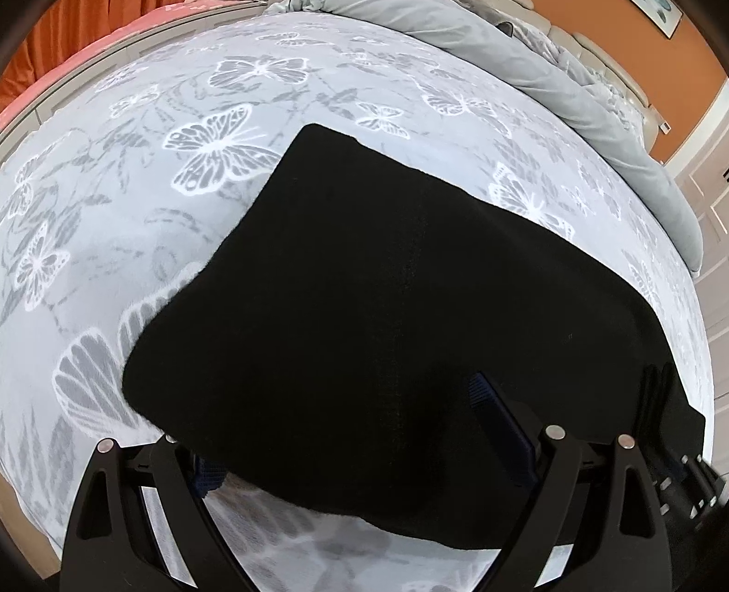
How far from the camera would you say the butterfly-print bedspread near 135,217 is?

around 12.9 centimetres

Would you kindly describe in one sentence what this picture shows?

A piece of black fabric lies on a pale grey bedspread with a white butterfly pattern, with the dark fingers of a gripper in the foreground.

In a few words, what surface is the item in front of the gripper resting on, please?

A bed with a butterfly-print cover

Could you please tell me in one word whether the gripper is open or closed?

Open

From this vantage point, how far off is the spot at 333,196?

around 14.1 centimetres

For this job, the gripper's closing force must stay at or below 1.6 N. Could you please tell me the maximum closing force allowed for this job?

1.6 N

